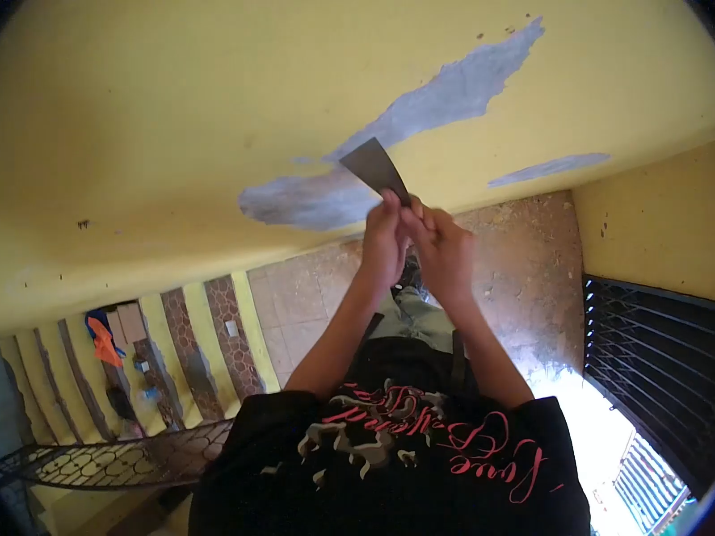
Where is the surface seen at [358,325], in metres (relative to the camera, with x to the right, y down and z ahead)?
(0.002, 0.077, 0.364)

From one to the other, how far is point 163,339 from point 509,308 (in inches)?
99.20

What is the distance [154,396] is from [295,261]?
159.5 centimetres

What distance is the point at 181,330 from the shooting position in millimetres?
1707

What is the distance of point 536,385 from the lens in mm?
1731

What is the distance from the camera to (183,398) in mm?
1649

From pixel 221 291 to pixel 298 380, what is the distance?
175.5 cm

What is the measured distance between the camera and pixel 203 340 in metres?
1.72

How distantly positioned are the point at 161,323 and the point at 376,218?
199.9cm

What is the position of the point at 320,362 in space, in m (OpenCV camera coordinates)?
(-0.053, 0.134, 0.371)

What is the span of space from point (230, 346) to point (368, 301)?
1.93 m

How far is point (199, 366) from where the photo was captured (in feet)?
5.63

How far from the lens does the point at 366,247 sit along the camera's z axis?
12.95 inches

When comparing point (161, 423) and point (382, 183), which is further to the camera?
point (161, 423)

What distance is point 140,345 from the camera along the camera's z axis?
1.50 meters

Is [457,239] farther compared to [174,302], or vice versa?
[174,302]

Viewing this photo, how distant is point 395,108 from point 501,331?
6.187ft

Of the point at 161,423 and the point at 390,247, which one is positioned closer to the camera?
the point at 390,247

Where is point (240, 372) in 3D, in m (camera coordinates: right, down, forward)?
(-0.896, 0.807, 1.874)

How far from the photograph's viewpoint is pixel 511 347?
1.67m

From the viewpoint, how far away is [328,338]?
14.31 inches
